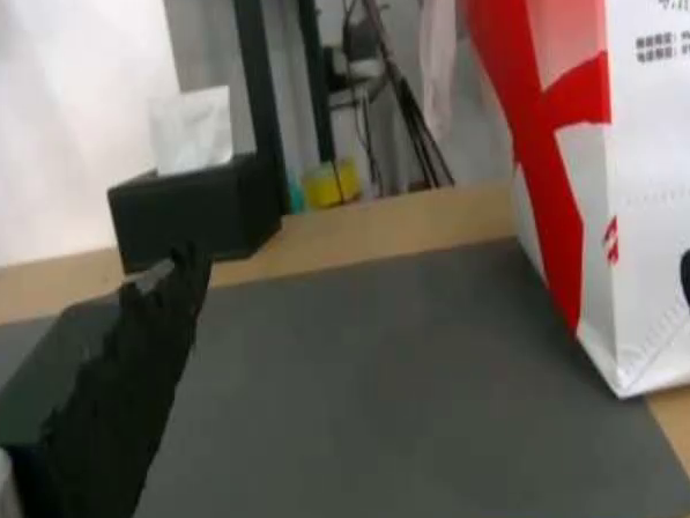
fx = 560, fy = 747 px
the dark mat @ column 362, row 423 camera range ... 0.399 m
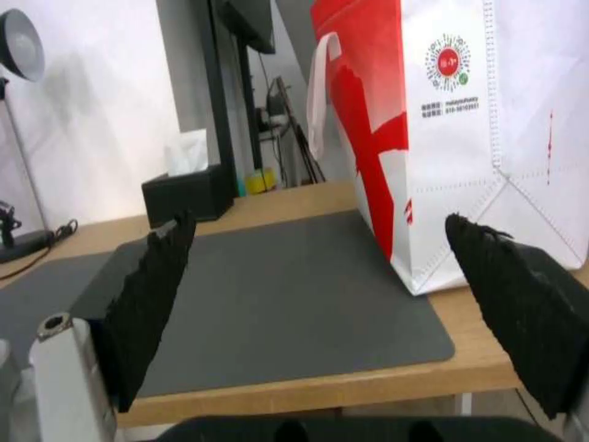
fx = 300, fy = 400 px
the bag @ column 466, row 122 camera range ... 0.317 m
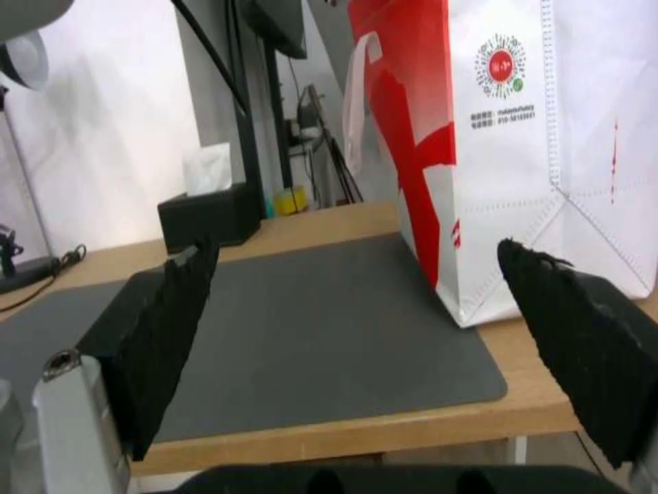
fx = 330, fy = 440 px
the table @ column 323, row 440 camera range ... 0.296 m
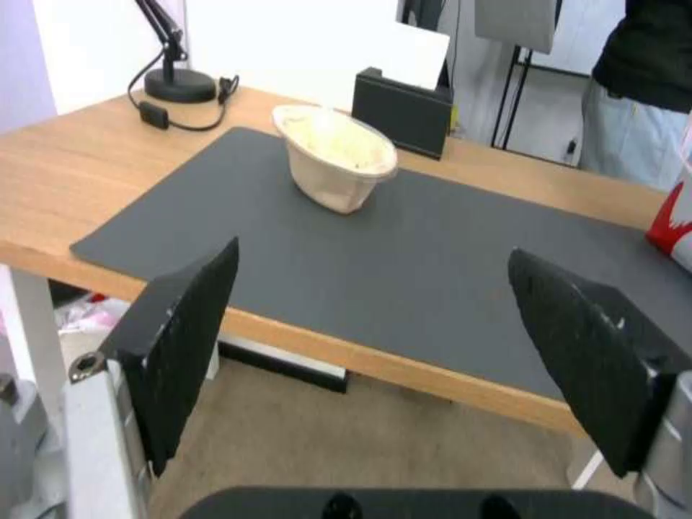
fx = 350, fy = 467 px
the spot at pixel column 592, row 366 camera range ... 0.089 m
